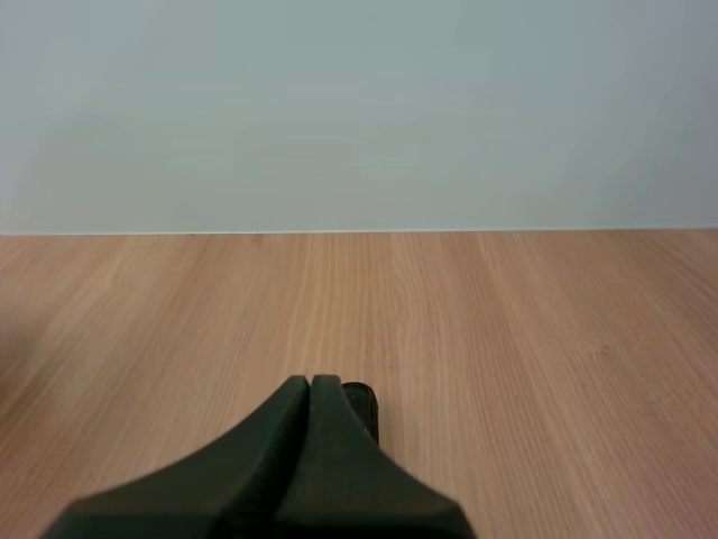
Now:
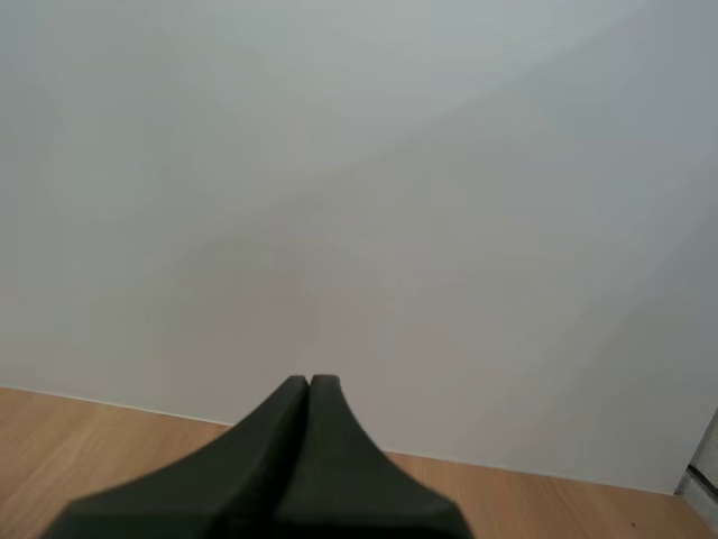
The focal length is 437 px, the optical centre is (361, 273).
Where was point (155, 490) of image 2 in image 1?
on the gripper
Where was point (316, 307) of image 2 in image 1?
[333, 54]
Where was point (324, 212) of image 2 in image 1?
out of view
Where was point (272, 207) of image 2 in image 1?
out of view
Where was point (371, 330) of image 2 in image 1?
[408, 74]
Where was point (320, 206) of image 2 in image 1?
out of view
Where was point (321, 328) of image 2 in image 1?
[344, 84]
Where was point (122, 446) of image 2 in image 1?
[158, 266]
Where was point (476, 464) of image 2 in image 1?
[554, 230]
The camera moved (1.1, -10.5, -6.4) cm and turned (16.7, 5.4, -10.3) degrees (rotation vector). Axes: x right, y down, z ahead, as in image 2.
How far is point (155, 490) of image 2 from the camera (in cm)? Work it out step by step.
Same point in image 1: it moves with the camera, so can't triangulate
Depth ~ 5.3 cm
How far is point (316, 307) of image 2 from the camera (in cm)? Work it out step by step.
Same point in image 1: (333, 54)
Lens distortion: small
Corrected for the turn = (333, 54) rotated by (-16.7, -5.4, 10.3) degrees = (321, 190)
Shift in y = 190 - 307 = -117 px
Pixels from centre = 190 - 273 = -83 px
Depth = (focal length * move down - pixels from centre * move ahead) / shift = (437 * (-10.5) - (-83) * (-6.4)) / (-117) = (-4588.5 - 531.2) / (-117) = -5119.7 / (-117) = 43.8 cm
